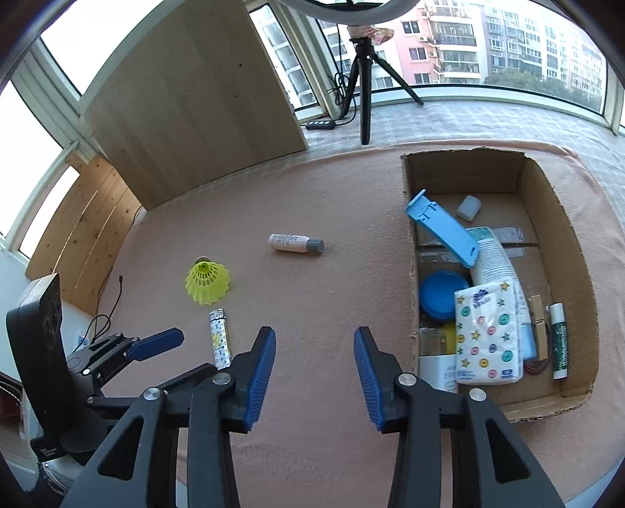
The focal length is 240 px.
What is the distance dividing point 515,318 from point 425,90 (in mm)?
508

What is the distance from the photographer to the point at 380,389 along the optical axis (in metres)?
0.072

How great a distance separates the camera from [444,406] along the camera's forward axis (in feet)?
0.201

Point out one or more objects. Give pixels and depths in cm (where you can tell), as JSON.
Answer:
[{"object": "light-blue stand", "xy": [441, 229], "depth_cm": 18.4}, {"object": "round blue lid", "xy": [439, 295], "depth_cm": 19.2}, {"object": "small grey cap", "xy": [468, 208], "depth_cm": 22.1}, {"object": "white tube", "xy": [493, 257], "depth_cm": 17.5}, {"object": "cardboard box", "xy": [562, 218]}, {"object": "wooden clothespin", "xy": [538, 324]}]

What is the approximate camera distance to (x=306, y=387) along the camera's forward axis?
0.218 meters

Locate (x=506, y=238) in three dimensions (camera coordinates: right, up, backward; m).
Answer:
(0.212, 0.036, -0.200)

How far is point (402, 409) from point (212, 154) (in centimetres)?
54.2

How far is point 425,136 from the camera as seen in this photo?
326mm

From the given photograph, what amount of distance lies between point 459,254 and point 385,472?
0.202 metres

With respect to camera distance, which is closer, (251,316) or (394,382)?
(394,382)

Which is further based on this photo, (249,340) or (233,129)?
(233,129)

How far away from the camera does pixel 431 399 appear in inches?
2.47

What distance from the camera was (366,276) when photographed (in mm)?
252

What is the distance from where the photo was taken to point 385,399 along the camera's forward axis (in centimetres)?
6.8

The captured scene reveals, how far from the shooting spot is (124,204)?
594 mm

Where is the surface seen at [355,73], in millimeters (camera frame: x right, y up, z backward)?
(75, 354, -318)

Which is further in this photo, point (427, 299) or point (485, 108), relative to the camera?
point (485, 108)

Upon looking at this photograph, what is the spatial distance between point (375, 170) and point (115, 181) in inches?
31.28
